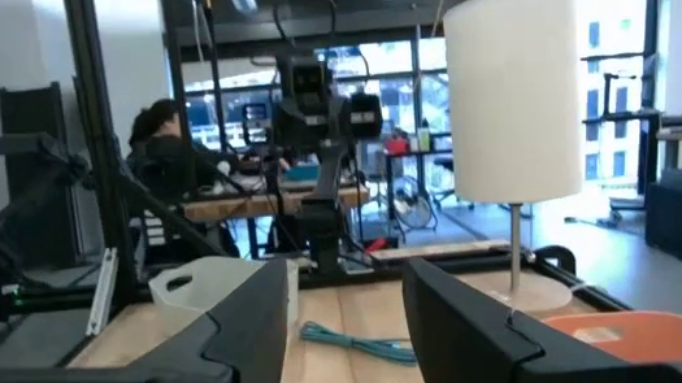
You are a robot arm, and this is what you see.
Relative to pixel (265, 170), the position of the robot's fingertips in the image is lower.
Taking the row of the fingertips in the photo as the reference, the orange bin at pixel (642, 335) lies below it.
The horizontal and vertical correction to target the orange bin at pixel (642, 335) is 28.6 cm right and 18.5 cm down.
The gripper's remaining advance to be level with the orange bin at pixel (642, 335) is 22.0 cm.
